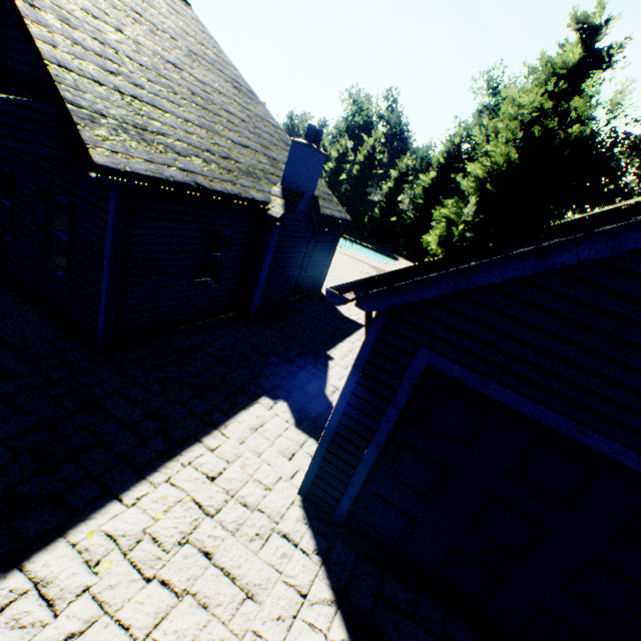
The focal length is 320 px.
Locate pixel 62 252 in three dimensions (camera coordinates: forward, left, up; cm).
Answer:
(973, 783, 205)

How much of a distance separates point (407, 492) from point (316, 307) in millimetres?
9249

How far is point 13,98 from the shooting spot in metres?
4.30

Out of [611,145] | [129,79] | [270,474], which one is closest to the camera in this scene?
[270,474]

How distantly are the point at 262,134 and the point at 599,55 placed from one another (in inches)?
1393

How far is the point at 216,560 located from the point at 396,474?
2391 millimetres

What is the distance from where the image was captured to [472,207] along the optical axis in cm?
3105

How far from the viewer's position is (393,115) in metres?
63.5

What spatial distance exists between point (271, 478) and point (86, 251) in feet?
17.4

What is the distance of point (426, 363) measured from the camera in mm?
3691

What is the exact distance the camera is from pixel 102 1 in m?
6.38

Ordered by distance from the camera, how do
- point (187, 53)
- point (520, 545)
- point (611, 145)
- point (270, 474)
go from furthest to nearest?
point (611, 145)
point (187, 53)
point (270, 474)
point (520, 545)

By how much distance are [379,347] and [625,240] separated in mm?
2356

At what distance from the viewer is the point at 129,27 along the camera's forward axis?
6.75 metres

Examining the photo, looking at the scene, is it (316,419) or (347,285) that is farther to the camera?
(316,419)

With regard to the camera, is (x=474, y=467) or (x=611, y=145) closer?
(x=474, y=467)

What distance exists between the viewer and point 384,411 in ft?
13.3

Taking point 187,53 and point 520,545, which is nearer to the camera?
point 520,545

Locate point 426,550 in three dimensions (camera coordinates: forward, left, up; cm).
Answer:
(424, -140, -304)

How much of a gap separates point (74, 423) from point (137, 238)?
3333 mm

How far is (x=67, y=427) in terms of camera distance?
4652 millimetres

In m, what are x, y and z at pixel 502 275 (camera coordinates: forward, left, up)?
(2.74, -1.56, 0.38)

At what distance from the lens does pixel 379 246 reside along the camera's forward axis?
44.2 meters
